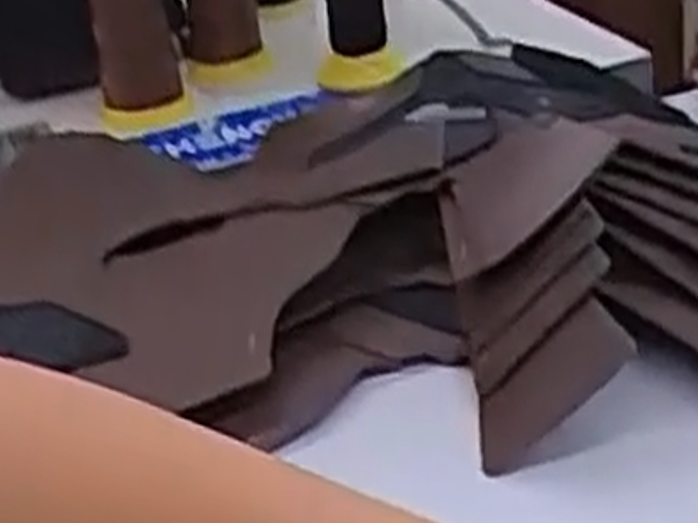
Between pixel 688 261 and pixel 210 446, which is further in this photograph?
pixel 688 261

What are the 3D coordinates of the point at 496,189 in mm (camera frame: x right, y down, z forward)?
(74, -36, 708)

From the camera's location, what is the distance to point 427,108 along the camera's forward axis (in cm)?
74.0

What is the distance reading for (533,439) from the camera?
56.9cm

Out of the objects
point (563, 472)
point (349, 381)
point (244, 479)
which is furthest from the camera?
point (349, 381)

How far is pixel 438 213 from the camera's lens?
68.1 cm

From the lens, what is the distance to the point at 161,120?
874 mm

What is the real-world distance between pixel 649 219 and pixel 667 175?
1.06 inches

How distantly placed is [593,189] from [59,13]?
38.0 cm

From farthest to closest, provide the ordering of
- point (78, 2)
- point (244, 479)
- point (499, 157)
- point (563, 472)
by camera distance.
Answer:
1. point (78, 2)
2. point (499, 157)
3. point (563, 472)
4. point (244, 479)

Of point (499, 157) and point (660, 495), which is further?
point (499, 157)

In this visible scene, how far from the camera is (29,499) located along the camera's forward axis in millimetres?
334

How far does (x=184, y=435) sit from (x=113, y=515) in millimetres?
35

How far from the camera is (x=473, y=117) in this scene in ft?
2.278

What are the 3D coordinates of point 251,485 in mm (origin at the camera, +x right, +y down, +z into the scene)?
(-25, 58, 362)

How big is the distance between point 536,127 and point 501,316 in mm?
125

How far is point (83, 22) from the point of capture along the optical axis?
2.717 ft

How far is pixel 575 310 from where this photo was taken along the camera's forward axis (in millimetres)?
592

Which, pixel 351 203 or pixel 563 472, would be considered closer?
pixel 563 472

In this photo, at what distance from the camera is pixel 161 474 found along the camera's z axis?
1.145ft

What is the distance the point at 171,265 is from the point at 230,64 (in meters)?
0.254

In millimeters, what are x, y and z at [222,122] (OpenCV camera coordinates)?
(-76, -84, 850)

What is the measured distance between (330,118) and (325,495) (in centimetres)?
45.9
